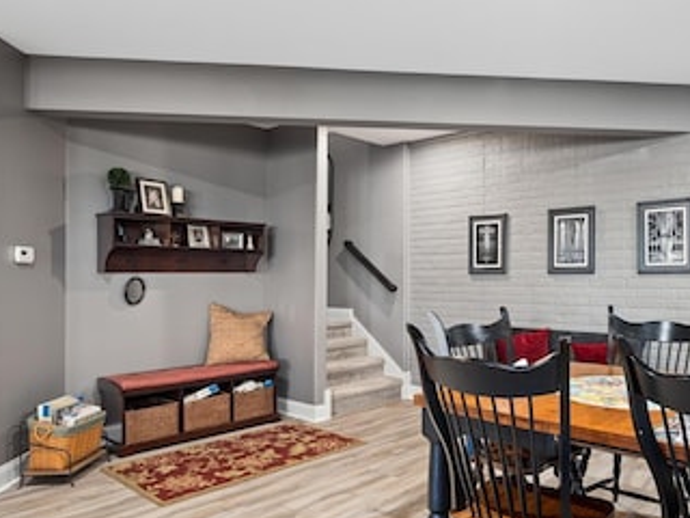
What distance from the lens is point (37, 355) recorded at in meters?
4.13

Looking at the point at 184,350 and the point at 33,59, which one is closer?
the point at 33,59

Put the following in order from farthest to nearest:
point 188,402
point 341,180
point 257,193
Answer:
point 341,180, point 257,193, point 188,402

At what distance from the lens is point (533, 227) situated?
4983 millimetres

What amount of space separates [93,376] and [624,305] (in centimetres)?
402

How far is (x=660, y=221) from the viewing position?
412 cm

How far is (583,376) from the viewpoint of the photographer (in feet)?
8.38

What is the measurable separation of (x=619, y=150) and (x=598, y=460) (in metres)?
2.40

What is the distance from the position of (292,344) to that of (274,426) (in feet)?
2.35

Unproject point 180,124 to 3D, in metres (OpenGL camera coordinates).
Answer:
(-1.30, 1.10, -5.12)

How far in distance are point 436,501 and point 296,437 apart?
2365 millimetres

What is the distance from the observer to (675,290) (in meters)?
4.01

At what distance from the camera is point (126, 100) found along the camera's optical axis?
4.02 meters

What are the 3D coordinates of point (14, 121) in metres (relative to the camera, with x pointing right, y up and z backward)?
(-1.94, 0.81, -3.90)

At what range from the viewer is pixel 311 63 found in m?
3.85

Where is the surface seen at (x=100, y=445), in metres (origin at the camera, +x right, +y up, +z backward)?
(-1.58, -1.25, -4.12)

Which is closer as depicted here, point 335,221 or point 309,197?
point 309,197

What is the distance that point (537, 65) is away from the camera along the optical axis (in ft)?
12.0

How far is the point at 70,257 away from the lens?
175 inches

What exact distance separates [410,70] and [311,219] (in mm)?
1668

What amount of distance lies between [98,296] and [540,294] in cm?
350

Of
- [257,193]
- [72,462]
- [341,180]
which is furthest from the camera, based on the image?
[341,180]

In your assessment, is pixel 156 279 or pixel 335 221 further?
pixel 335 221
